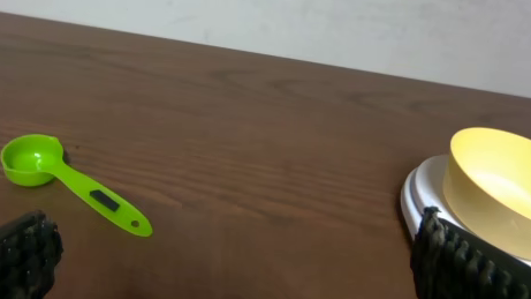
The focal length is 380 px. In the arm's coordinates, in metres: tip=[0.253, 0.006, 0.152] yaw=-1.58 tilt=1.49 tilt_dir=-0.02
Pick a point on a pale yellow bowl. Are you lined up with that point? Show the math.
Pale yellow bowl: at (520, 191)
Spot straight below the gripper: below the image
Offset right in the image ≈ 0.263 m
Offset up in the image ≈ 0.177 m
Image right, in the arm's axes = (cos(yaw), sin(yaw)) = (cos(-1.58), sin(-1.58)) = (-0.009, -1.000)
Image up, in the arm's axes = (-sin(yaw), cos(yaw)) = (1.000, -0.009)
Move = offset right · image right + offset up · image up = 0.263 · (-0.009, -1.000) + 0.177 · (1.000, -0.009) = (0.175, -0.265) m
Target = tip + move = (0.253, 0.006) + (0.175, -0.265) = (0.428, -0.259) m
Distance to move = √(0.175² + (-0.265)²) = 0.318 m
Lined up (within 0.02 m)? 0.318 ≥ 0.02, so no
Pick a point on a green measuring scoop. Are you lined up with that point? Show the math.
Green measuring scoop: at (71, 181)
Spot straight below the gripper: below the image
Offset right in the image ≈ -0.114 m
Offset up in the image ≈ 0.160 m
Image right, in the arm's axes = (cos(yaw), sin(yaw)) = (cos(-1.58), sin(-1.58)) = (-0.009, -1.000)
Image up, in the arm's axes = (-sin(yaw), cos(yaw)) = (1.000, -0.009)
Move = offset right · image right + offset up · image up = -0.114 · (-0.009, -1.000) + 0.160 · (1.000, -0.009) = (0.161, 0.113) m
Target = tip + move = (0.253, 0.006) + (0.161, 0.113) = (0.414, 0.119) m
Distance to move = √(0.161² + 0.113²) = 0.197 m
Lined up (within 0.02 m)? 0.197 ≥ 0.02, so no
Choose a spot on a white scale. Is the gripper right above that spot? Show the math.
White scale: at (419, 194)
Spot straight below the gripper: below the image
Offset right in the image ≈ 0.175 m
Offset up in the image ≈ 0.174 m
Image right, in the arm's axes = (cos(yaw), sin(yaw)) = (cos(-1.58), sin(-1.58)) = (-0.009, -1.000)
Image up, in the arm's axes = (-sin(yaw), cos(yaw)) = (1.000, -0.009)
Move = offset right · image right + offset up · image up = 0.175 · (-0.009, -1.000) + 0.174 · (1.000, -0.009) = (0.172, -0.177) m
Target = tip + move = (0.253, 0.006) + (0.172, -0.177) = (0.425, -0.171) m
Distance to move = √(0.172² + (-0.177)²) = 0.247 m
Lined up (within 0.02 m)? 0.247 ≥ 0.02, so no
